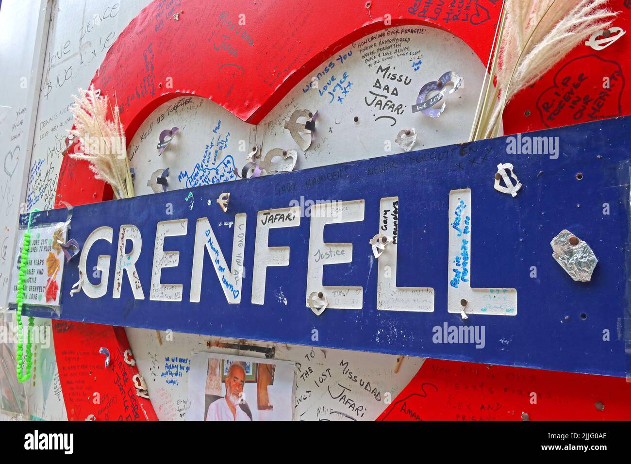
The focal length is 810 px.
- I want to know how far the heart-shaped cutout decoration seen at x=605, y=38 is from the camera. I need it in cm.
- 124.0cm
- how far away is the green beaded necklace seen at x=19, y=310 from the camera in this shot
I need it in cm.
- 209.3cm
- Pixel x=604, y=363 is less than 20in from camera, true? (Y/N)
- N
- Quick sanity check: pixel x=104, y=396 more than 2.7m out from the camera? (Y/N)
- N
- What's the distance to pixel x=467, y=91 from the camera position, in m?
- 1.396m
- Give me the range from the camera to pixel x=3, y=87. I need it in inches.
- 107.9in
